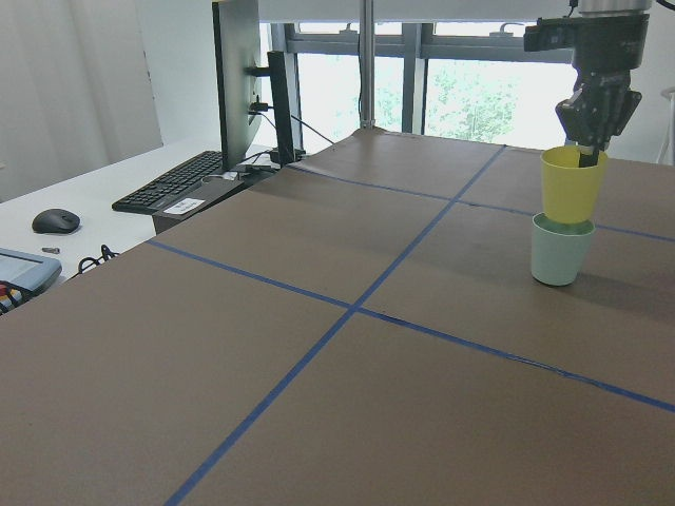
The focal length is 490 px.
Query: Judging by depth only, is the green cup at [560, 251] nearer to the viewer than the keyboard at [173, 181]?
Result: yes
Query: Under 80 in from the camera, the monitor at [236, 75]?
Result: yes
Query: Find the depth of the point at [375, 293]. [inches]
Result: From where the picture was taken, the point at [375, 293] is about 26.1 in away.
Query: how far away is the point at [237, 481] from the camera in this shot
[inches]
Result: The point at [237, 481] is at a depth of 16.5 in.
